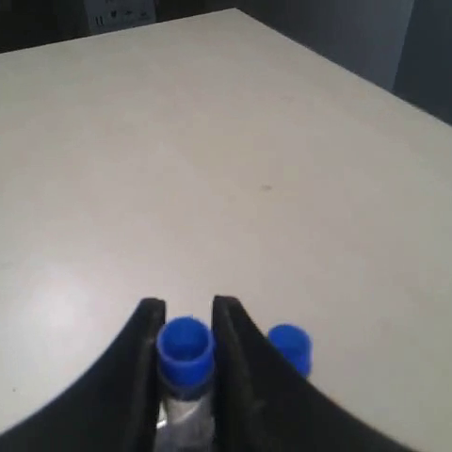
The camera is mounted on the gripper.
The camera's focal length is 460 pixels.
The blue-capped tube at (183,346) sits 2.2 centimeters from the gripper's fingertips.
